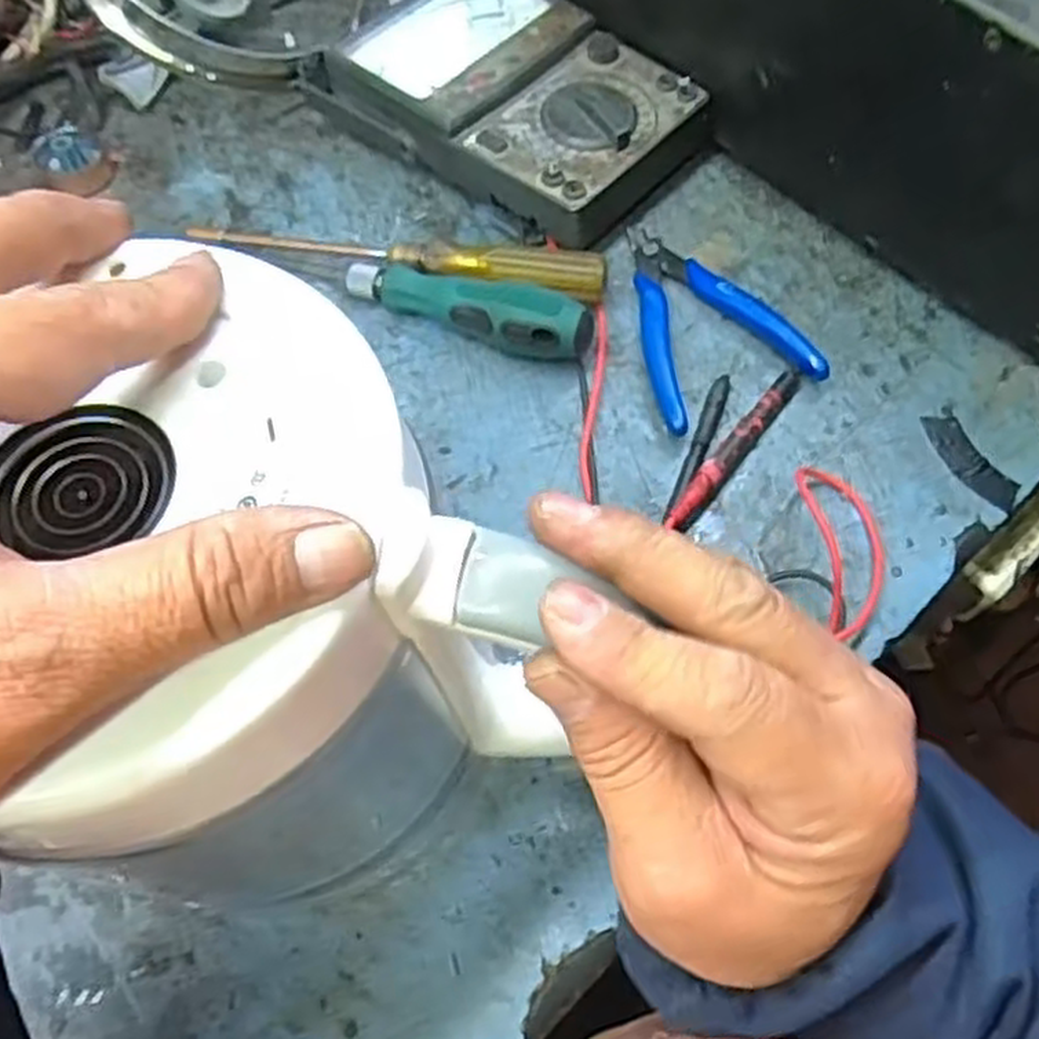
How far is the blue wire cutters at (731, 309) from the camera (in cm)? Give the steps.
Opposite edges: (629, 237), (828, 376)
Actual size ≈ 11.6 cm
Size in pixels = √((828 - 629)² + (376 - 237)²) = 243 px
Focal length ≈ 940 px
Depth = focal length · actual size / size in pixels = 940 · 11.6 / 243 = 44.9 cm
